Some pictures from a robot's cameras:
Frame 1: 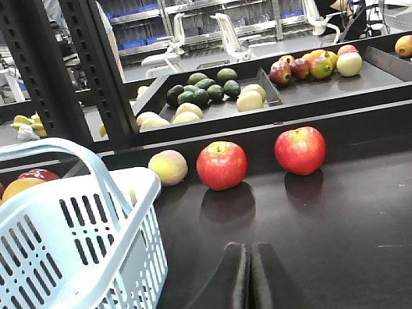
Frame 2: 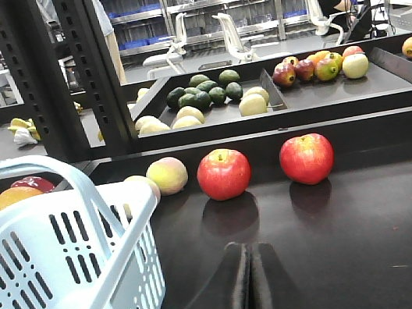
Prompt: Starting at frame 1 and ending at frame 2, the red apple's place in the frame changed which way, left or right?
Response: left

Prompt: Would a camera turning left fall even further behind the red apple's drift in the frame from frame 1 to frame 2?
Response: no

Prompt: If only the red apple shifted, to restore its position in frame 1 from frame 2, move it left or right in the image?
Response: right

